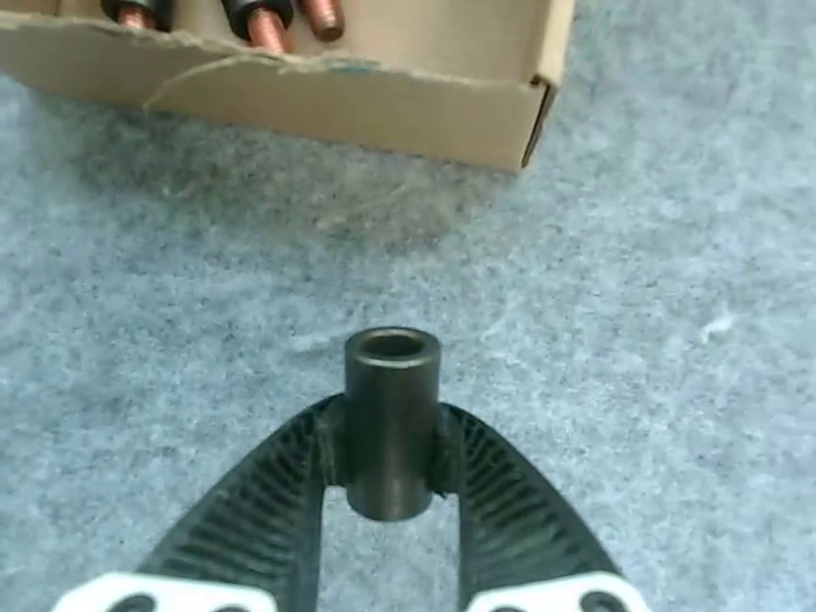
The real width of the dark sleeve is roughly 1.9 cm.
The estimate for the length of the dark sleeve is 3.9 cm.
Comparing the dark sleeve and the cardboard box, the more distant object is the cardboard box.
